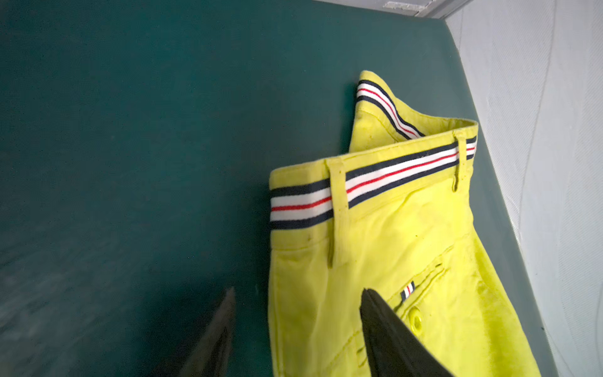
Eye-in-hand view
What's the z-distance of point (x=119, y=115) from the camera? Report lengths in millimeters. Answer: About 92 mm.
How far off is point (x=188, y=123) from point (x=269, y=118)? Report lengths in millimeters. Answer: About 48 mm.
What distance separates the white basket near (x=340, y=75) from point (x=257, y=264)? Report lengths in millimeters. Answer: Can't see any white basket.
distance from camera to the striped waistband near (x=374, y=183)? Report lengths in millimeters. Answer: About 128 mm.
